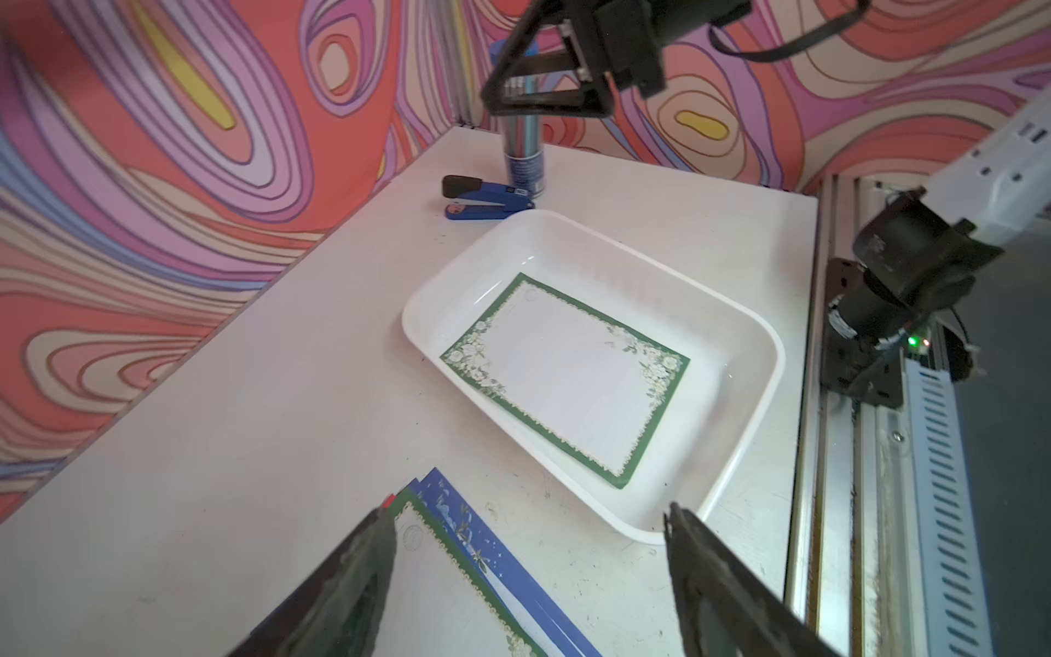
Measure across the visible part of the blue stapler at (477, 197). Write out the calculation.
True span ≈ 14.0 cm
Edges: (445, 197), (530, 197)
Apparent span = 530 - 445 = 85 px
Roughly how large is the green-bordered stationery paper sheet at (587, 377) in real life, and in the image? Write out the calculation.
True span ≈ 24.4 cm
Edges: (488, 308), (656, 426)
Apparent span = sqrt((656 - 488)^2 + (426 - 308)^2) = 205 px
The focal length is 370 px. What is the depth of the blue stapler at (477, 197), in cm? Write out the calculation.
Distance from the camera = focal length * true span / apparent span = 370 * 14.0 / 85 = 60.9 cm
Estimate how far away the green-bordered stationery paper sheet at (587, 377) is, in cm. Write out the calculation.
Distance from the camera = focal length * true span / apparent span = 370 * 24.4 / 205 = 44.0 cm
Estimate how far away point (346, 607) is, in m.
0.072
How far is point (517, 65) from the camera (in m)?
0.212
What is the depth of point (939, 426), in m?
0.356
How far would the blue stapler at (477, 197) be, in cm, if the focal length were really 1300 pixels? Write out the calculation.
Distance from the camera = focal length * true span / apparent span = 1300 * 14.0 / 85 = 214.1 cm
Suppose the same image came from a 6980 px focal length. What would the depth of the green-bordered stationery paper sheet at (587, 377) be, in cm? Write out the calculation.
Distance from the camera = focal length * true span / apparent span = 6980 * 24.4 / 205 = 830.8 cm
